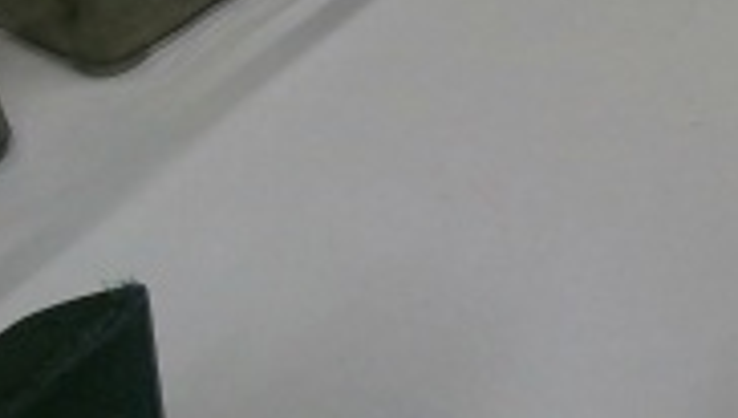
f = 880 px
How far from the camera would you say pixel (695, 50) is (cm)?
Around 24.8 cm.

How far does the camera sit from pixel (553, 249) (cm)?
Around 19.4 cm.

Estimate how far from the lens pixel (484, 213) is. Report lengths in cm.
Around 20.3 cm.

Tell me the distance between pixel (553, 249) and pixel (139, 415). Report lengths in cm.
Around 12.7 cm.

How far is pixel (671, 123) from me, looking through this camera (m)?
Around 0.225 m.

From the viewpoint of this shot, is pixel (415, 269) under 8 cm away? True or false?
False.

